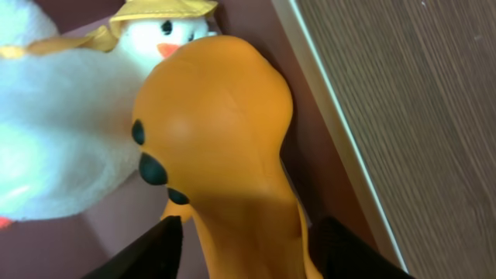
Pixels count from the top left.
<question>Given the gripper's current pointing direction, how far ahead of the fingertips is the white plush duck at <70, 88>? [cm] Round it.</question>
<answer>2</answer>
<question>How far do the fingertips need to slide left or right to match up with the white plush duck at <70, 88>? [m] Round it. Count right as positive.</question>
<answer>-0.06</answer>
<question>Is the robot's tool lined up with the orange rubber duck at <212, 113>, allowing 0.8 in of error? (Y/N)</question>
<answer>N</answer>
